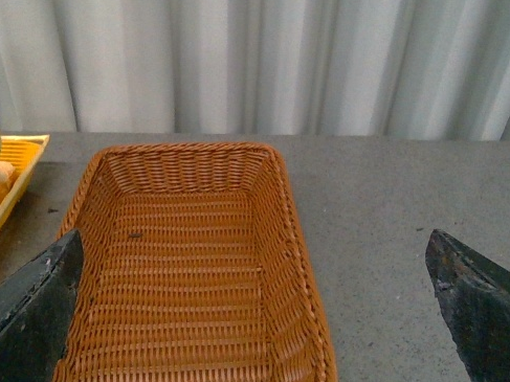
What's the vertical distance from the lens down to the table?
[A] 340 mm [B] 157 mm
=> A
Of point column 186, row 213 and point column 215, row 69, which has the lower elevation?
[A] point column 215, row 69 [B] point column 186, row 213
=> B
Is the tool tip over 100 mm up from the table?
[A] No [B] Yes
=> B
